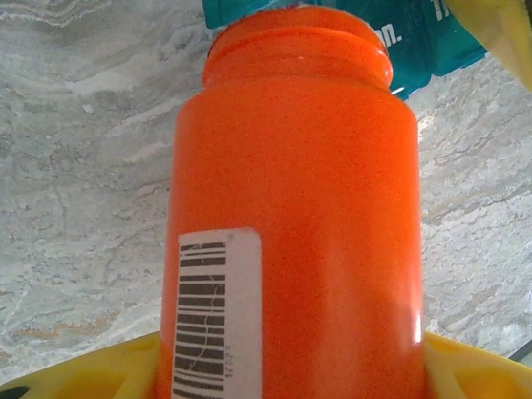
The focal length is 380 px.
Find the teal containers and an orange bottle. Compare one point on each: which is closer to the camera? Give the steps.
Teal containers: at (409, 40), depth: about 11.7 cm
Orange bottle: at (298, 220), depth: about 5.9 cm
Compare the depths: 5.9 < 11.7
Closer to the camera: orange bottle
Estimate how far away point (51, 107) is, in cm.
11.1
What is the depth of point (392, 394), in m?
0.060
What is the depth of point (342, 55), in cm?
6.9
